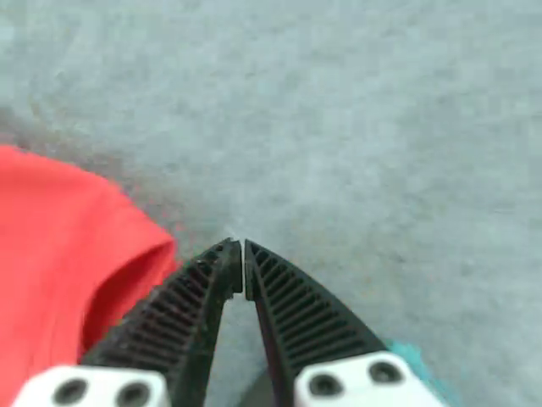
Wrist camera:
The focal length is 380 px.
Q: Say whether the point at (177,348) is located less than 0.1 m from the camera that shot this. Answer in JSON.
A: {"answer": true}
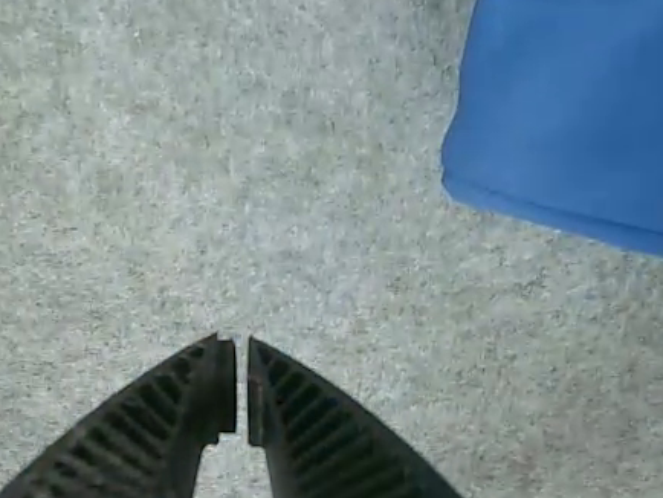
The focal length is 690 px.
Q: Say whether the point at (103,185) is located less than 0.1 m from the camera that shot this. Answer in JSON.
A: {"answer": false}
